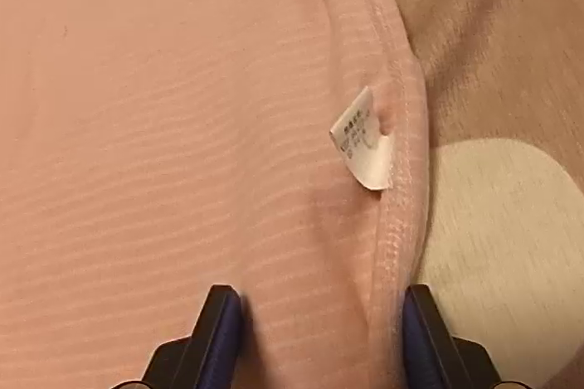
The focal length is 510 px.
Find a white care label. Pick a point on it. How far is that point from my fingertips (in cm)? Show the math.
Where the fingertips would meet: pixel (322, 311), depth: about 12.9 cm
White care label: pixel (366, 140), depth: about 12.9 cm
Ahead = object depth - fingertip depth = 12.9 - 12.9 = 0.0 cm
Right of the fingertips: about 1.1 cm
Down from the fingertips: about -4.4 cm
Total distance = sqrt(ahead^2 + right^2 + down^2) = sqrt(0.0^2 + 1.1^2 + (-4.4)^2) = 4.5 cm
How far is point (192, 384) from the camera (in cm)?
8.0
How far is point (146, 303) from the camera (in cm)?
13.5
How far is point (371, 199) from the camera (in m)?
0.127
